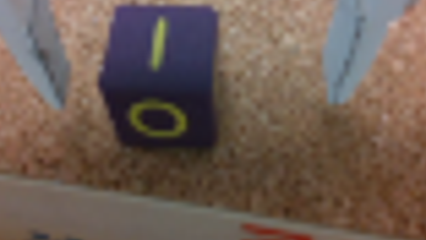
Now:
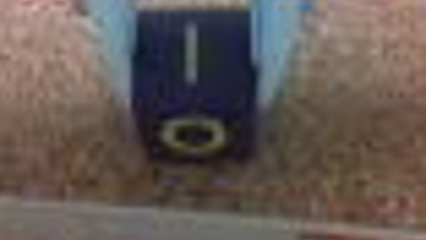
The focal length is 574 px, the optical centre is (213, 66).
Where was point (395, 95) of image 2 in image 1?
[344, 105]
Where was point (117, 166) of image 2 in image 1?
[80, 150]
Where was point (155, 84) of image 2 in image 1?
[118, 75]
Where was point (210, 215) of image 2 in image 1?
[159, 200]
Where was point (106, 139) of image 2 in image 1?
[73, 125]
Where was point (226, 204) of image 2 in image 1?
[175, 192]
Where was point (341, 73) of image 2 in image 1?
[297, 82]
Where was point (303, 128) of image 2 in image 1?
[255, 128]
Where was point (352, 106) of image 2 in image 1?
[303, 112]
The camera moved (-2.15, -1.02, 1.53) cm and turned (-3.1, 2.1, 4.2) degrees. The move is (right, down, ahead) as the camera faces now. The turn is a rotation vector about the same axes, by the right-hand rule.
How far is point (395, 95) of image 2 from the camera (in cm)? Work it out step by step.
Same point in image 1: (344, 105)
Lens distortion: small
Without the rotation = (344, 105) rotated by (3.1, -2.1, -4.2) degrees = (323, 65)
Parallax in x = 323 - 395 = -72 px
Pixels from centre = 323 - 213 = 110 px
Depth = (focal length * move right - pixels from centre * move ahead) / parallax = (574 * (-2.15) - 110 * 1.53) / (-72) = (-1234.1 - 168.3) / (-72) = -1402.4 / (-72) = 19.5 cm
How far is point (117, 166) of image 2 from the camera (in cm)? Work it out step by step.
Same point in image 1: (80, 150)
Lens distortion: small
Without the rotation = (80, 150) rotated by (3.1, -2.1, -4.2) degrees = (64, 129)
Parallax in x = 64 - 117 = -53 px
Pixels from centre = 64 - 213 = -149 px
Depth = (focal length * move right - pixels from centre * move ahead) / parallax = (574 * (-2.15) - (-149) * 1.53) / (-53) = (-1234.1 - (-227.97)) / (-53) = -1006.13 / (-53) = 19.0 cm
